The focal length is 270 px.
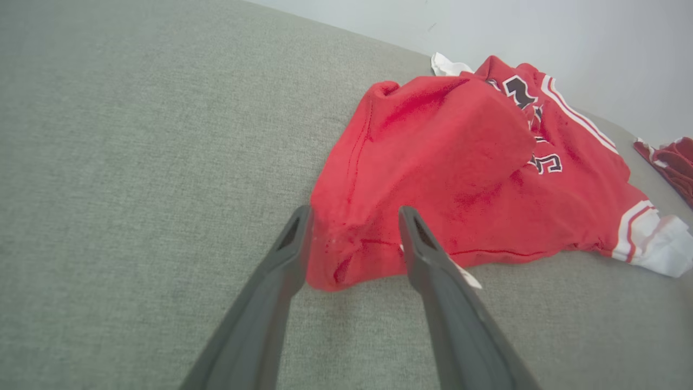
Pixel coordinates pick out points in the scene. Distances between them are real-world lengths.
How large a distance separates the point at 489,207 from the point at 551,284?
76 mm

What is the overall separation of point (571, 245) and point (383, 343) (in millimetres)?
181

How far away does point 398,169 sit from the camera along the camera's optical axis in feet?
0.496

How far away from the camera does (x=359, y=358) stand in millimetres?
131

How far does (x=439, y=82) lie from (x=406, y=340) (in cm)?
17.8

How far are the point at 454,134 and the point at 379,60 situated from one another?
19.0cm

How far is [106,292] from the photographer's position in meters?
0.114

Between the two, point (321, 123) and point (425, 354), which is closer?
point (425, 354)

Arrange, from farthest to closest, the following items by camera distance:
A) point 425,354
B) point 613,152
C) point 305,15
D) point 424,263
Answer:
point 305,15, point 613,152, point 425,354, point 424,263

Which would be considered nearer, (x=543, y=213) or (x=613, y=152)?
(x=543, y=213)

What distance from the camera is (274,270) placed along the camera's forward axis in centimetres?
7.4

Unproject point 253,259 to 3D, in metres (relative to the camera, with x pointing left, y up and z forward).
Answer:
(0.049, -0.029, 0.139)

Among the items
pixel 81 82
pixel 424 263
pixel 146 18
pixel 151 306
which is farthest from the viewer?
pixel 146 18

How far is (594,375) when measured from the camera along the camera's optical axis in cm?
16.2

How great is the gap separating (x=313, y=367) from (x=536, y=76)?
444 millimetres

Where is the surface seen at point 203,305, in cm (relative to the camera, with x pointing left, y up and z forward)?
(6.8, -4.8, 12.3)

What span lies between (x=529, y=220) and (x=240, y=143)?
0.216 m

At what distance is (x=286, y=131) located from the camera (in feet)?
0.620

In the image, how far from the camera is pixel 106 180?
0.452ft

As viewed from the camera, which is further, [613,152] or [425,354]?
[613,152]

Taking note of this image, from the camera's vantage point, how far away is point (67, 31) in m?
0.198

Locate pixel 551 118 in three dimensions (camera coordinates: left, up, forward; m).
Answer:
(-0.244, 0.102, 0.302)

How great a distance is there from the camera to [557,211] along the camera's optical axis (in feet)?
0.649
